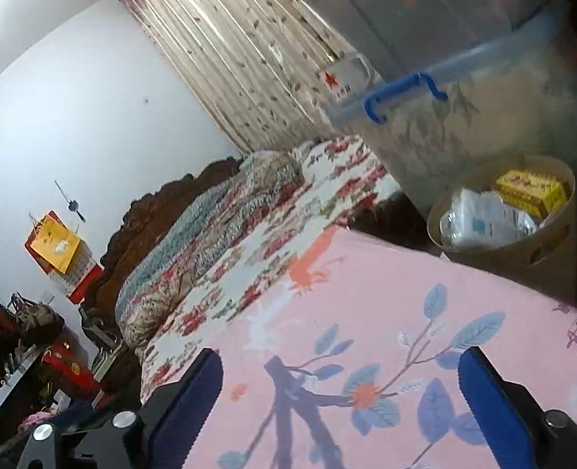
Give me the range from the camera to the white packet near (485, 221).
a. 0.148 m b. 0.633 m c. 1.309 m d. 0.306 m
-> d
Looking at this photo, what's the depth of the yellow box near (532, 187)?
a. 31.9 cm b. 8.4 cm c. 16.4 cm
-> a
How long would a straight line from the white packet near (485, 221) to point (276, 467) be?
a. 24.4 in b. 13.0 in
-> b
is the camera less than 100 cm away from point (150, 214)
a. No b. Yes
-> a
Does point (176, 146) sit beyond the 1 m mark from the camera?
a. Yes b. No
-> a
